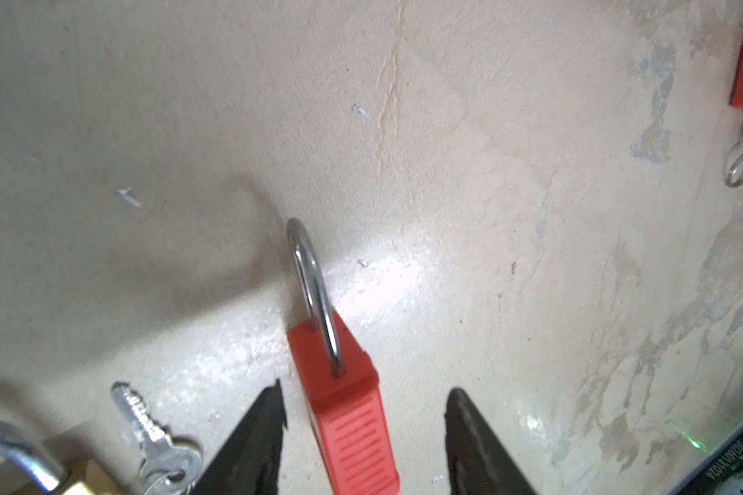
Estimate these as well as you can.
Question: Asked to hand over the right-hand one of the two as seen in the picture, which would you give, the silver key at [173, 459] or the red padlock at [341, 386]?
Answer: the red padlock

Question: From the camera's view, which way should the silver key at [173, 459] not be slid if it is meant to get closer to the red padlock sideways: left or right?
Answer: left

